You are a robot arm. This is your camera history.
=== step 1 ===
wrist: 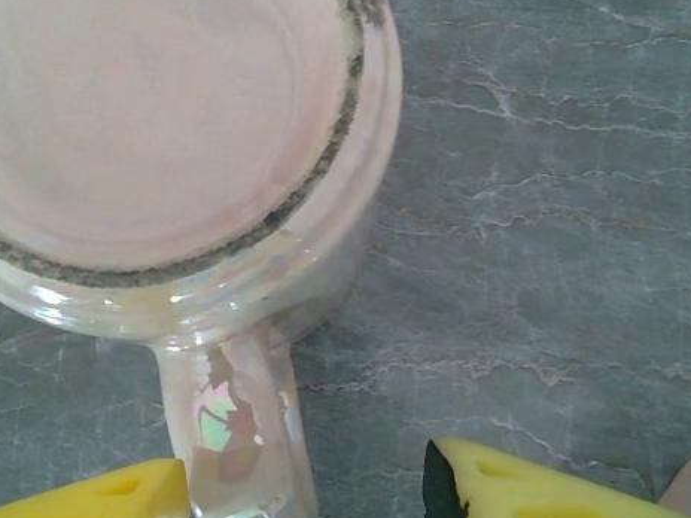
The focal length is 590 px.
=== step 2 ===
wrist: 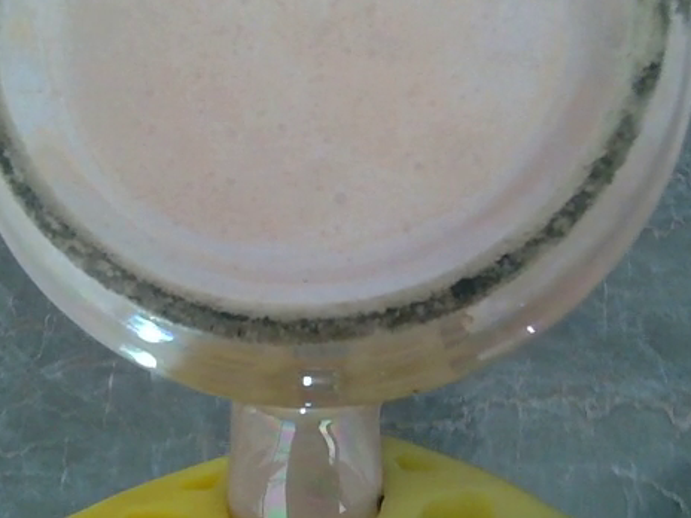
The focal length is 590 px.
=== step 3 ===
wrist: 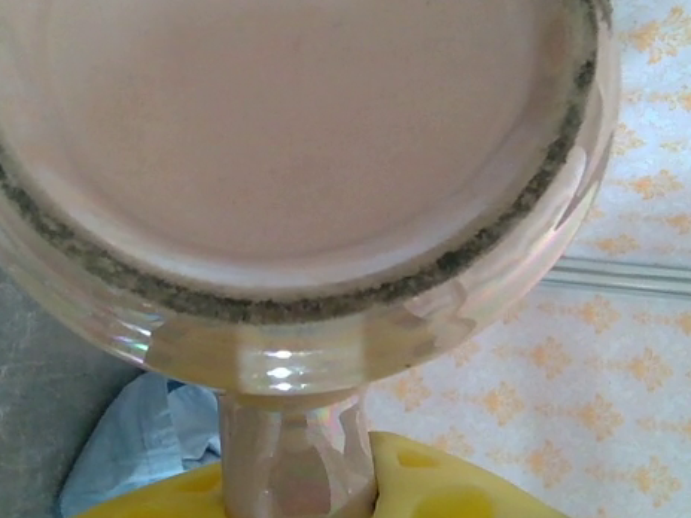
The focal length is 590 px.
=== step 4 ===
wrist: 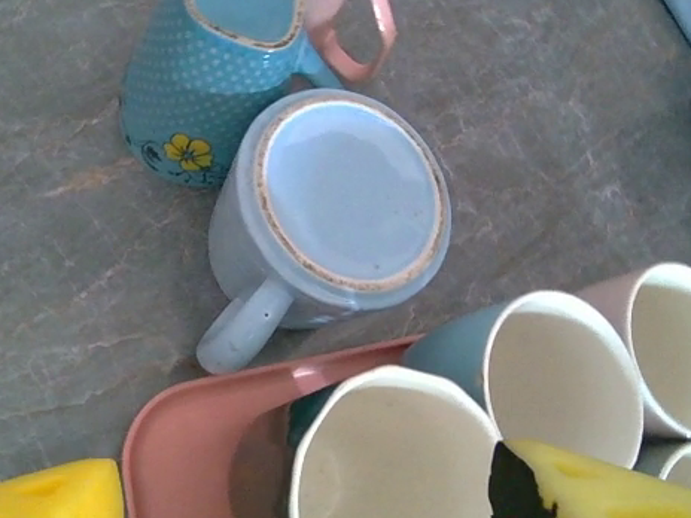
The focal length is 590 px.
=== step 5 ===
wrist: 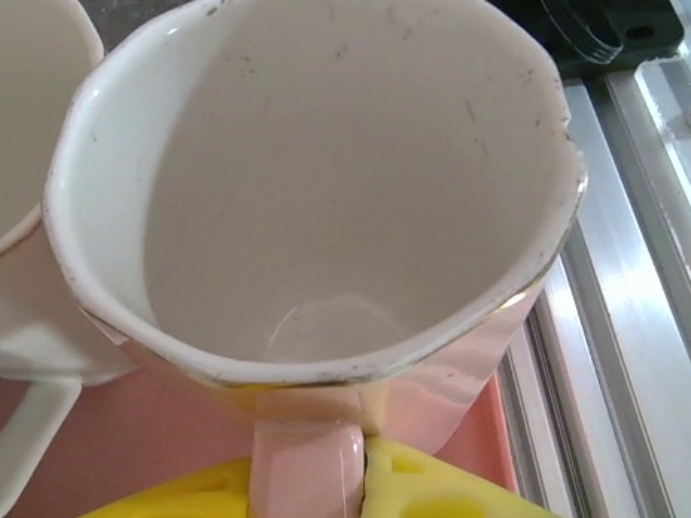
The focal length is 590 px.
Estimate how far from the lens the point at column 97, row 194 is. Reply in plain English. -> The depth is 90 mm.
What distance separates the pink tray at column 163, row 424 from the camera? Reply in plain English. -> Approximately 191 mm.
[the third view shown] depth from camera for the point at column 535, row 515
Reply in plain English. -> I'd estimate 68 mm.
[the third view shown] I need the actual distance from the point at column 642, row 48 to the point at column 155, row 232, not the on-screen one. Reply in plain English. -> roughly 555 mm
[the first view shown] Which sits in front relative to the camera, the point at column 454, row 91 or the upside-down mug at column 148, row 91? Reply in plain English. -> The upside-down mug at column 148, row 91 is closer.
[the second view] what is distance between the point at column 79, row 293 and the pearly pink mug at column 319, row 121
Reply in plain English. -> The distance is about 31 mm.
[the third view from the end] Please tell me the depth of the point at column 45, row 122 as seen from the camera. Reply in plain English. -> It's 62 mm away.
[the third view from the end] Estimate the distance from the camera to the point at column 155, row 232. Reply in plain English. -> Maybe 60 mm.
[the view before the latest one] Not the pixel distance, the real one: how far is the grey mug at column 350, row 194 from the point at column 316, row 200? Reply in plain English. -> Just about 17 mm.
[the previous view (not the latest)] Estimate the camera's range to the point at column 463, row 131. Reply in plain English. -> Estimated at 410 mm.
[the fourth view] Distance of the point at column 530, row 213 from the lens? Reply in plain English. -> The point at column 530, row 213 sits about 414 mm away.
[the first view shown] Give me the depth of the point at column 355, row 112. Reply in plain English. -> 85 mm or so.
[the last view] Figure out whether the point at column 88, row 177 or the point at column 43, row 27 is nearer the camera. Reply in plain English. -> The point at column 88, row 177, I think.
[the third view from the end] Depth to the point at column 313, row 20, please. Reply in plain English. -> The depth is 68 mm.
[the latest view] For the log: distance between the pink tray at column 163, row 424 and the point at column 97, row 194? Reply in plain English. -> approx 122 mm
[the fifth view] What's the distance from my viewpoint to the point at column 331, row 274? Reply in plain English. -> About 145 mm from the camera.
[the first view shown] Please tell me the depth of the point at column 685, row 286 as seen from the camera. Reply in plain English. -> Its depth is about 202 mm.
